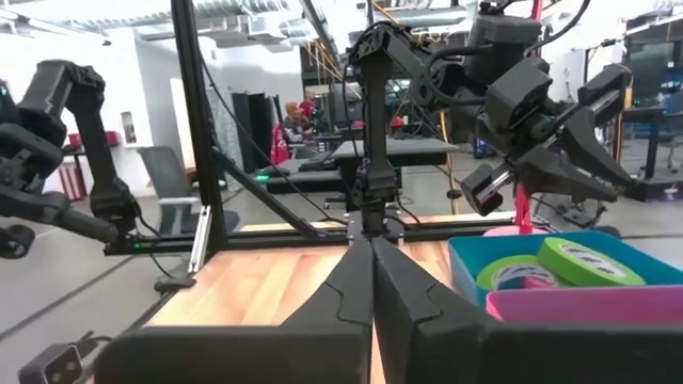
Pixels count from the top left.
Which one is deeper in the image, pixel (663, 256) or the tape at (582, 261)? Pixel (663, 256).
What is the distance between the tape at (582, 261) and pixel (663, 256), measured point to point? Roughly 2.82 metres.
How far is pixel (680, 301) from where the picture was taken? Roughly 0.39 metres.
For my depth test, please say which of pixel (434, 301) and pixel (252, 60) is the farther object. Pixel (252, 60).
